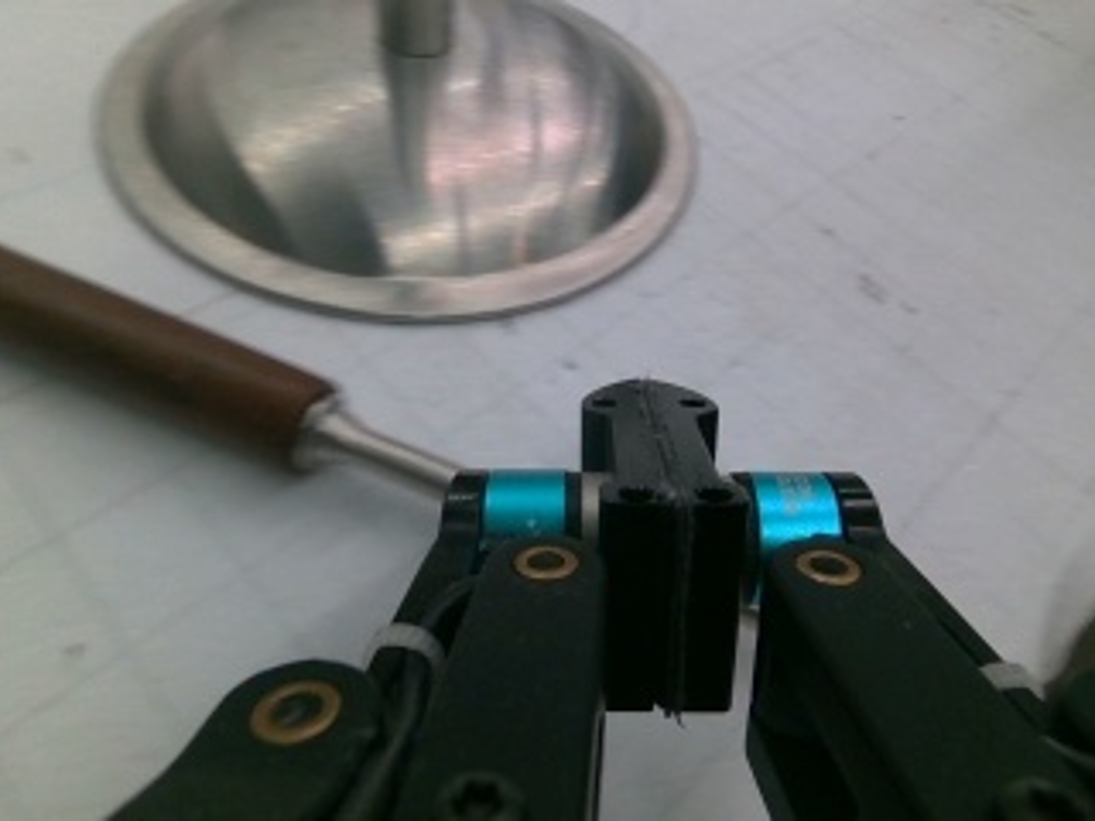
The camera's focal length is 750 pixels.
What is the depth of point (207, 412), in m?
0.12
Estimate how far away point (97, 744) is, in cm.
10.2
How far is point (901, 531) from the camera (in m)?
0.14
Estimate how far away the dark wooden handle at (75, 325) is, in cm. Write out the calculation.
Actual span ≈ 1.4 cm
Endpoints: (61, 360), (92, 284)
Span in the image = √((92 - 61)² + (360 - 284)²) = 82 px
Depth = focal length · actual span / span in the image = 750 · 1.4 / 82 = 12.8 cm
